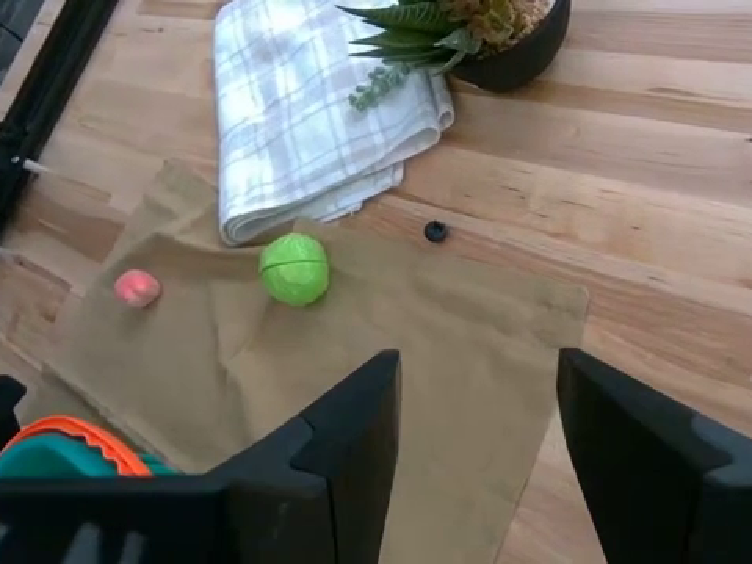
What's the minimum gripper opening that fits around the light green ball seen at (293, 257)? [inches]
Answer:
1.9 in
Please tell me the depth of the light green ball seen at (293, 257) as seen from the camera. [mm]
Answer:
355 mm
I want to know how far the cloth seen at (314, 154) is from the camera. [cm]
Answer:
39.3 cm
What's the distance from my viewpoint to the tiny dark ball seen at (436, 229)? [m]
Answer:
0.353 m
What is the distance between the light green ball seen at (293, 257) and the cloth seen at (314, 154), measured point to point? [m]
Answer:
0.090 m
